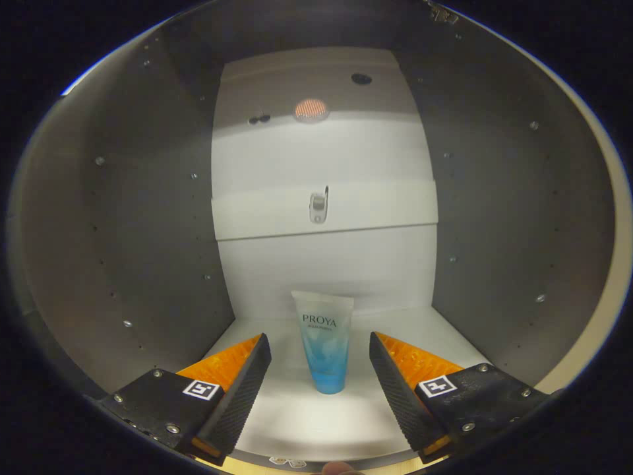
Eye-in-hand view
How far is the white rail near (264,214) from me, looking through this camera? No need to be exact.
Roughly 31 cm.
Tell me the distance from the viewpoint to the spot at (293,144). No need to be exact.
Around 30 cm.
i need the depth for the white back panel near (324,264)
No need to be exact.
It's about 31 cm away.
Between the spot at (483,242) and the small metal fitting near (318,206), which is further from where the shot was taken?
Probably the small metal fitting near (318,206).
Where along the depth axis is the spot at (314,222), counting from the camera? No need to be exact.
Looks like 30 cm.
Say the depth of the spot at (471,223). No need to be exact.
The camera is 21 cm from the spot at (471,223).
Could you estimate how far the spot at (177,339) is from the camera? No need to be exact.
Looks like 19 cm.
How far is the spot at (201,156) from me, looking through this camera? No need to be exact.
Roughly 28 cm.
